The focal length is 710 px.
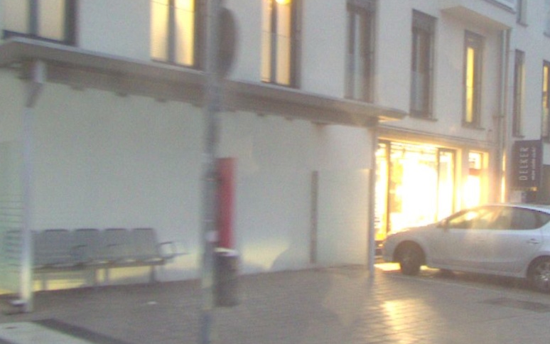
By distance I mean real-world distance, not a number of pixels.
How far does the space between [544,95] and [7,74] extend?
1745 centimetres

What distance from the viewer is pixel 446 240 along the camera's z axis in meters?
13.3

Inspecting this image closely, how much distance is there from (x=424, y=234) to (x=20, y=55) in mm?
8263

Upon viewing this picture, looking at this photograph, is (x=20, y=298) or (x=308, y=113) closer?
(x=20, y=298)

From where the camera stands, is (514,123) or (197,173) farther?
(514,123)

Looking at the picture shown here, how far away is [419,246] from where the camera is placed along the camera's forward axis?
13603mm

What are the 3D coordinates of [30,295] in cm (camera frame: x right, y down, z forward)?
(-326, 158, 928)

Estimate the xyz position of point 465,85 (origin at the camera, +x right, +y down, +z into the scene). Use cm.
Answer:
(493, -213, 1863)

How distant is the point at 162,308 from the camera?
27.5 ft

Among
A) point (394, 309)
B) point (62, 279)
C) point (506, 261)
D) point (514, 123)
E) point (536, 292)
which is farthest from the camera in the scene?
point (514, 123)

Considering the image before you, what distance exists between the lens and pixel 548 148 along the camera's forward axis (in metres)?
22.5

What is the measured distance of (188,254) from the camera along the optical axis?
11.9 m

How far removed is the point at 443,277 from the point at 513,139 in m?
8.05

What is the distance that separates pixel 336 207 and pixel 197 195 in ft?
12.4

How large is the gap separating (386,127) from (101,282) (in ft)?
24.9

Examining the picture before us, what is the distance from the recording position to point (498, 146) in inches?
790

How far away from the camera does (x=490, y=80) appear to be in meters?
19.7

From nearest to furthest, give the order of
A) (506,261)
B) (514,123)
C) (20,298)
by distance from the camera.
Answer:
(20,298) < (506,261) < (514,123)

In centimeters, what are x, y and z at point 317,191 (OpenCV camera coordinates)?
(85, 39, 1428)

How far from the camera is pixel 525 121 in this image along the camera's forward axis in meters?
21.4

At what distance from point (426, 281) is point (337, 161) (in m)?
3.47

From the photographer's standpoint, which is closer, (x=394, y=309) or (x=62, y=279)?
(x=394, y=309)

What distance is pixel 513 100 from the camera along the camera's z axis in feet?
64.3
